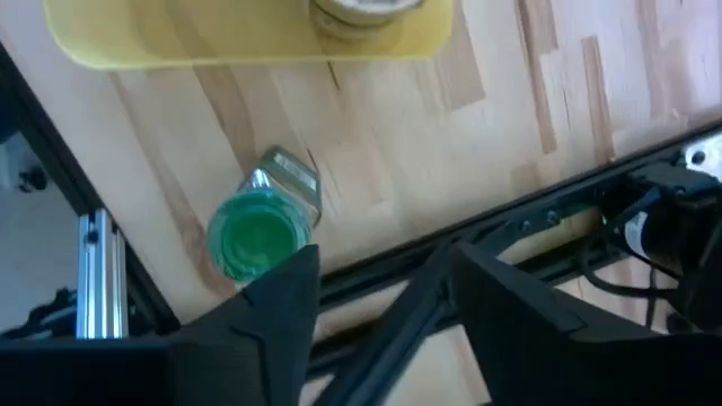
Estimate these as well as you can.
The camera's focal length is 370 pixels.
Input: Does the green-capped jar at [263, 229] appear on the right-hand side relative to the gripper?
(A) Yes
(B) No
Output: (B) No
Input: What advance is still needed to bring the fingertips level with the green-capped jar at [263, 229]?
(A) 1.1 inches
(B) 2.1 inches
Output: (B) 2.1 inches
